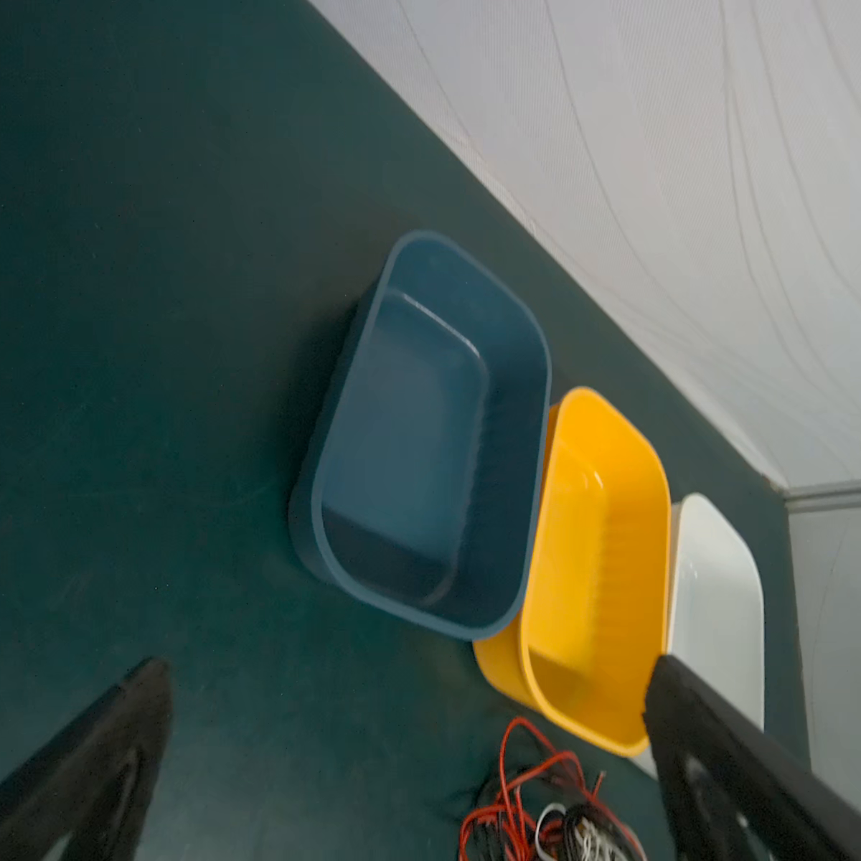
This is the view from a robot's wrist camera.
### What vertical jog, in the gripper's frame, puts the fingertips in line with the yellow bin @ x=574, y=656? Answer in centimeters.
27.4 centimeters down

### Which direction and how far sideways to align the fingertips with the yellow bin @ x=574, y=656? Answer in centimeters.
14.5 centimeters to the right

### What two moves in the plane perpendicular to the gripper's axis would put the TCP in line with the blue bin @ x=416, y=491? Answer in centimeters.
0.7 centimeters to the right, 12.1 centimeters down

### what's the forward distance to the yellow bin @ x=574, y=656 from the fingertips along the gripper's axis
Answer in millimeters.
~223 millimeters

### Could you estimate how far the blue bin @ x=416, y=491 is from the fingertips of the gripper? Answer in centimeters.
~26.5 centimeters

